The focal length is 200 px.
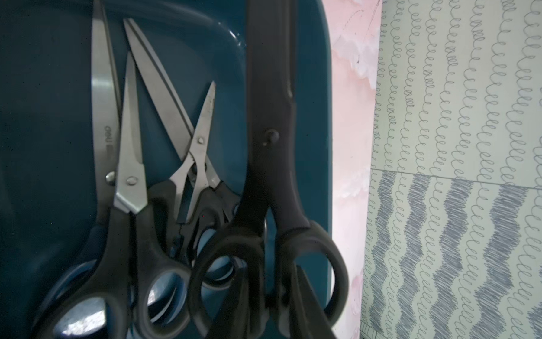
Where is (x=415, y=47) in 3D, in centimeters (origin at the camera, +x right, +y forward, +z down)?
(25.9, 36.4, -20.7)

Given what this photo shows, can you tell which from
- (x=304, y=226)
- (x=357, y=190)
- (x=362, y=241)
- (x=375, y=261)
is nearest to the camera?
(x=304, y=226)

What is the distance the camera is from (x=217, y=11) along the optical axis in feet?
0.405

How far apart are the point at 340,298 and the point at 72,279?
11.4 centimetres

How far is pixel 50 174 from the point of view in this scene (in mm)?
85

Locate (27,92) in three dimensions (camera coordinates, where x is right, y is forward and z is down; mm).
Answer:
(-96, 78, -29)

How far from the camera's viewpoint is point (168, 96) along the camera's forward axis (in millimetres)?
111

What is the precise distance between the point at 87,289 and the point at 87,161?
5.1cm

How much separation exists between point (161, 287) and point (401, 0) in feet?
1.739

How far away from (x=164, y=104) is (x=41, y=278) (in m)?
0.090

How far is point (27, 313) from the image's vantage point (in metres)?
0.085

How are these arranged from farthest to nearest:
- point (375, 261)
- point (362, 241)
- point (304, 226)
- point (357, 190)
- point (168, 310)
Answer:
point (375, 261)
point (362, 241)
point (357, 190)
point (168, 310)
point (304, 226)

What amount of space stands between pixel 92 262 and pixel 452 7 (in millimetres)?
521

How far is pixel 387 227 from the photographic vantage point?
43.8 cm

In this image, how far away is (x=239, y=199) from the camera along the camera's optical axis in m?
0.150

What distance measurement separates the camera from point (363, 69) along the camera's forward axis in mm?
305

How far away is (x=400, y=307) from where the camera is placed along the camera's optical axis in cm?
44.2

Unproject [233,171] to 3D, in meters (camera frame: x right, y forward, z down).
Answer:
(-0.029, 0.152, 0.001)

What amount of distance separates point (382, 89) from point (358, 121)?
0.160 m

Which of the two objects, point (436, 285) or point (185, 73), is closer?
point (185, 73)

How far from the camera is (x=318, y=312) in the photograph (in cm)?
6.9

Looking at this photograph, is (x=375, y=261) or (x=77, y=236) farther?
(x=375, y=261)

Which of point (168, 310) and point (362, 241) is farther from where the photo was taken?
point (362, 241)
